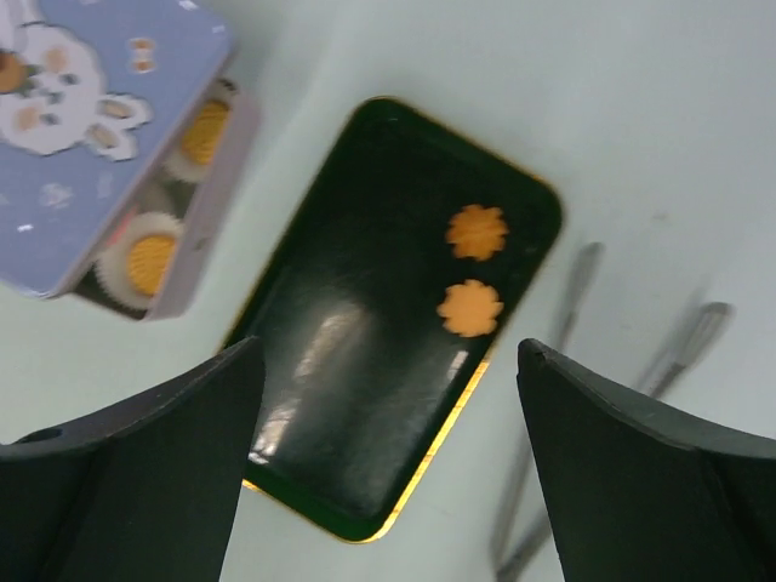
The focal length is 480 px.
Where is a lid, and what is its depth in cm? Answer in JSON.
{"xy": [103, 78], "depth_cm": 26.0}
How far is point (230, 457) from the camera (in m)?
0.12
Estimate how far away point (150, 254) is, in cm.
37.8
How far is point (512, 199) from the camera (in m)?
0.37
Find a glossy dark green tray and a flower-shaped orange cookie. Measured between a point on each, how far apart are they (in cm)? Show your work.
Glossy dark green tray: pixel (367, 370), depth ≈ 37.7 cm
Flower-shaped orange cookie: pixel (469, 308), depth ≈ 35.7 cm
Gap across the image ≈ 9.2 cm
Depth gap = 37.7 − 35.7 = 2.0 cm
Straight-line distance = √(gap across the image² + depth gap²) = √(9.2² + 2.0²) = 9.4 cm
